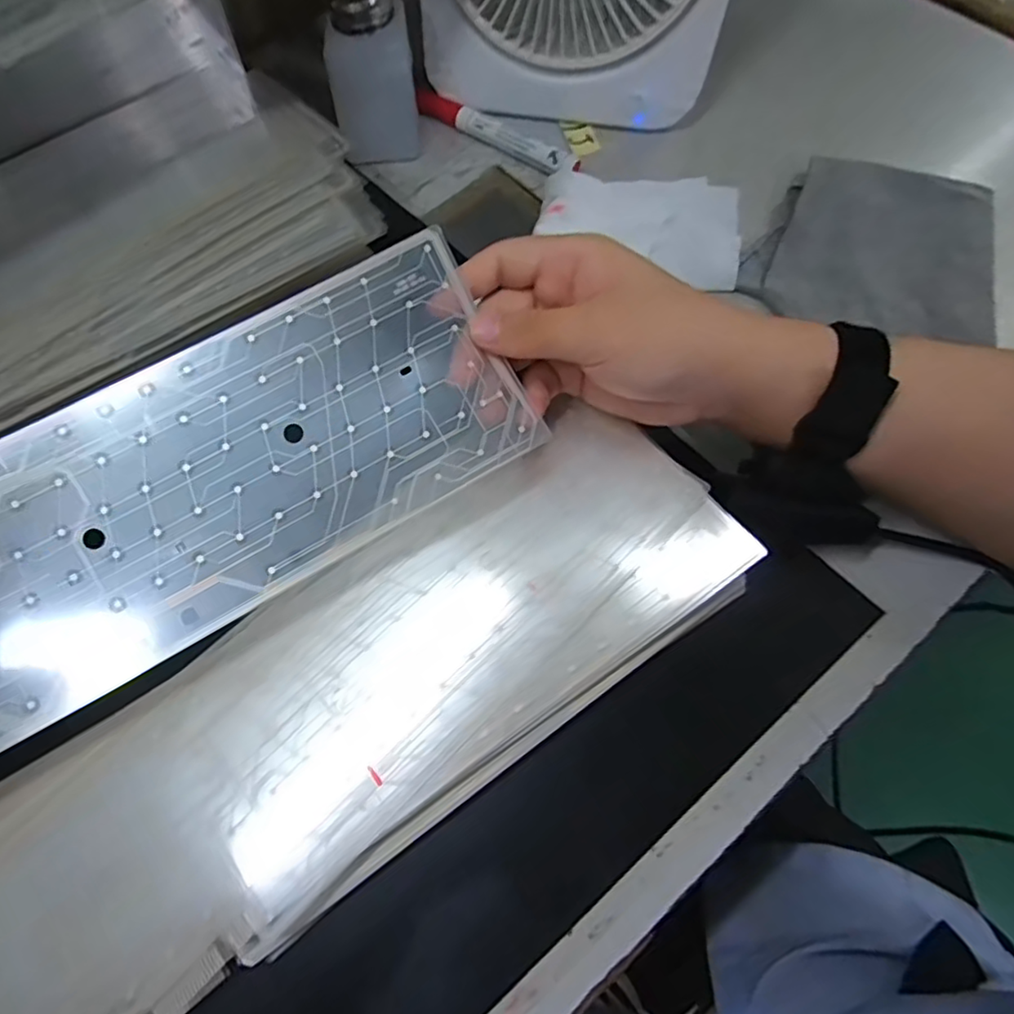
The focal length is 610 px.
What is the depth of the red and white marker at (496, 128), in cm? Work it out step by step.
Opposite edges: (416, 92), (578, 169)
Physical size parallel to the image plane ~ 12.8 cm
Apparent size = sqrt((578 - 416)**2 + (169 - 92)**2) = 179 px
Distance from the camera = focal length * physical size / apparent size = 610 * 12.8 / 179 = 43.6 cm
